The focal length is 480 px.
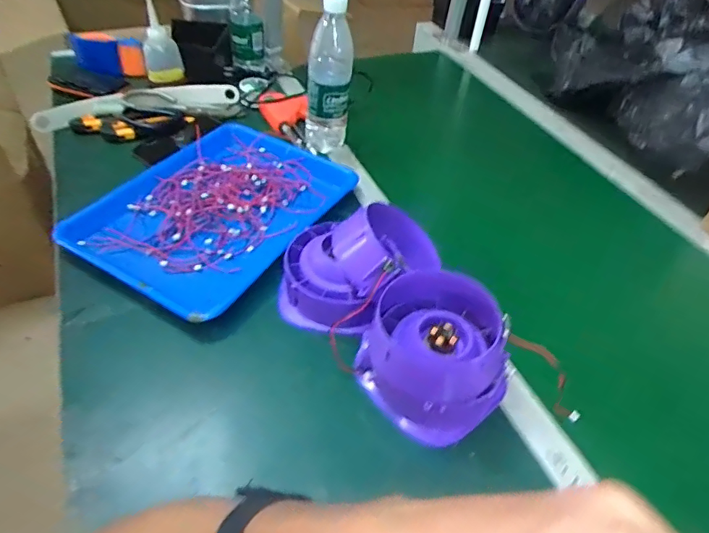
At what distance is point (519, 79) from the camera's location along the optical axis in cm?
108.2

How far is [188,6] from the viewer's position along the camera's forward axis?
0.944 meters

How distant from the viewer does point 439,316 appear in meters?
0.471

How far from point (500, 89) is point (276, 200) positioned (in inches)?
25.16

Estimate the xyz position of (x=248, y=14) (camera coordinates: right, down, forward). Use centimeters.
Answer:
(-19.8, -47.0, 90.3)

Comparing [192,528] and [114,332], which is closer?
[192,528]

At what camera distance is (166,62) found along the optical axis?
83.7 centimetres

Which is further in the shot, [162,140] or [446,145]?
[446,145]

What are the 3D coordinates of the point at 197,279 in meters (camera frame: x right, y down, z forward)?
(-0.181, 0.015, 0.556)

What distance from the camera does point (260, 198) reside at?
67.3 centimetres

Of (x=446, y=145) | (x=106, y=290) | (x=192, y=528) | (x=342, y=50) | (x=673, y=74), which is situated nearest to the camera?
(x=192, y=528)

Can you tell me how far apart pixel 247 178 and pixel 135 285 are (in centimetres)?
23.1

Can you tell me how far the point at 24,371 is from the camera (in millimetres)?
1269

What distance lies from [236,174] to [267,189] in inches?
2.19

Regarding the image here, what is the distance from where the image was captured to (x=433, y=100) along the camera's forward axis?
3.919ft

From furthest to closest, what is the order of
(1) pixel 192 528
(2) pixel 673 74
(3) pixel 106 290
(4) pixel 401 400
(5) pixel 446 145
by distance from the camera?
(5) pixel 446 145 → (2) pixel 673 74 → (3) pixel 106 290 → (4) pixel 401 400 → (1) pixel 192 528

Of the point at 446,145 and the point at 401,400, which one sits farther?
the point at 446,145

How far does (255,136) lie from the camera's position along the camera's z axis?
75.7 centimetres

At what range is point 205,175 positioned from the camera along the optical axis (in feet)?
2.270

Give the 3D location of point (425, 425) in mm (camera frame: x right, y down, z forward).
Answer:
(69, 155, 471)

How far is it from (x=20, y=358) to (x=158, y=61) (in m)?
0.901

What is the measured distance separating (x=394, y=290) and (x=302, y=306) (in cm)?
11.8

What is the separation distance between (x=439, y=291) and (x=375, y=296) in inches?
2.68
